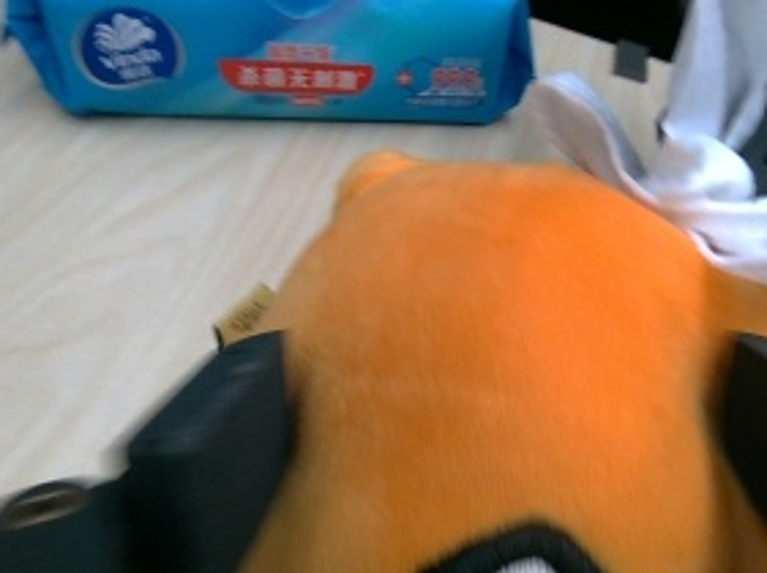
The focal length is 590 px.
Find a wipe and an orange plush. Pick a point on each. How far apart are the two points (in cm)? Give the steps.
Wipe: pixel (326, 61), depth ~ 23.9 cm
Orange plush: pixel (511, 514), depth ~ 7.3 cm
Offset in the image plane ~ 14.4 cm
Depth offset = 23.9 - 7.3 = 16.6 cm
Distance = sqrt(offset in the image plane**2 + depth offset**2) = sqrt(14.4**2 + 16.6**2) = 22.0 cm
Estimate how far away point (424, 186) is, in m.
0.10
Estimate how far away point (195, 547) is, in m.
0.06
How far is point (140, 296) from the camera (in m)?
0.19
